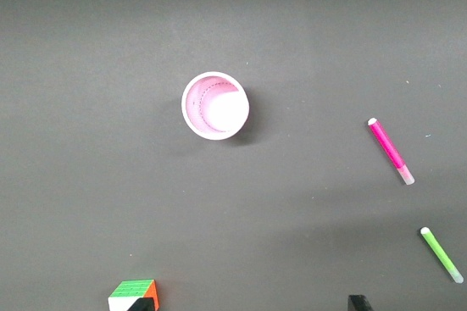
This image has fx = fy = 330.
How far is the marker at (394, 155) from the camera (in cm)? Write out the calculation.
Actual span ≈ 13.6 cm
Opposite edges: (370, 118), (412, 183)
Apparent span = sqrt((412 - 370)^2 + (183 - 118)^2) = 77 px
Distance from the camera = focal length * actual span / apparent span = 330 * 13.6 / 77 = 58.3 cm
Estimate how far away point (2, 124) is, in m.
0.537
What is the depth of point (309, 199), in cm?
57.7
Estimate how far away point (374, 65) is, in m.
0.526
